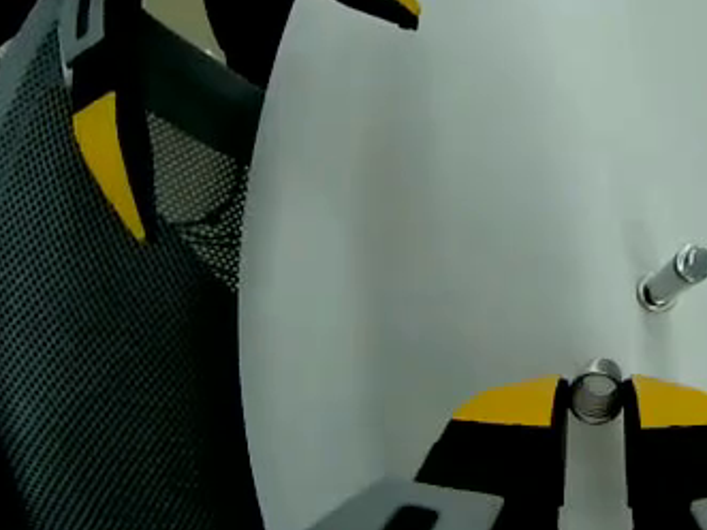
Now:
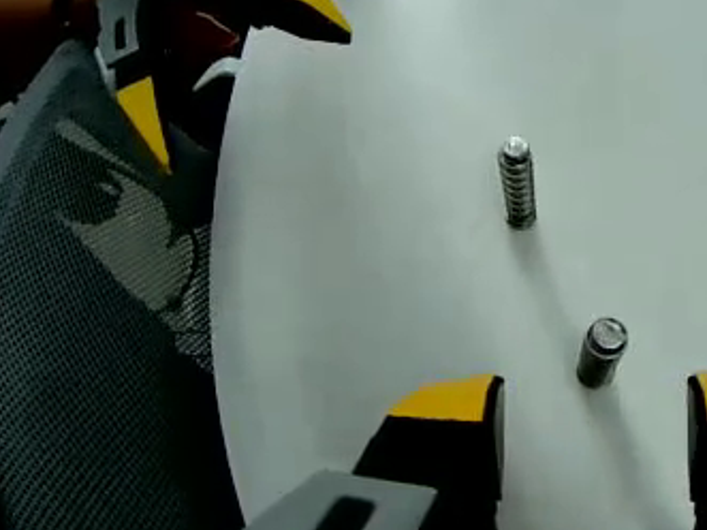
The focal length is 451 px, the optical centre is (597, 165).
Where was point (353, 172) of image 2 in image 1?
[424, 173]
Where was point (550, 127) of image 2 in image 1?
[704, 165]
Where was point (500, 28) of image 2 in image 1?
out of view
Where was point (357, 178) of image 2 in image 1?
[429, 186]
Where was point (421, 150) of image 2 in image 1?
[523, 162]
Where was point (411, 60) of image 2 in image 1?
[527, 7]
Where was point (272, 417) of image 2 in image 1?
[298, 471]
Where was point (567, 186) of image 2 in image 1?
out of view
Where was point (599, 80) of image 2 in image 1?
out of view
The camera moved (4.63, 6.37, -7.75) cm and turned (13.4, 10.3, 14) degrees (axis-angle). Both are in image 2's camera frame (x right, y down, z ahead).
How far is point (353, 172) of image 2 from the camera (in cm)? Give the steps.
Same point in image 1: (424, 173)
Lens distortion: too large to triangulate
Depth by eye ≈ 24.3 cm
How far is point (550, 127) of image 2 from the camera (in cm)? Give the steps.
Same point in image 1: (704, 165)
Lens distortion: small
Without the rotation = (704, 165) rotated by (-13.4, -10.3, -14) degrees = (633, 254)
Shift in y = 254 - 127 = 127 px
Pixels from centre = 254 - 165 = 89 px
Depth = (focal length * move down - pixels from centre * move ahead) / shift = (451 * 6.37 - 89 * (-7.75)) / 127 = (2872.87 - (-689.75)) / 127 = 3562.62 / 127 = 28.1 cm
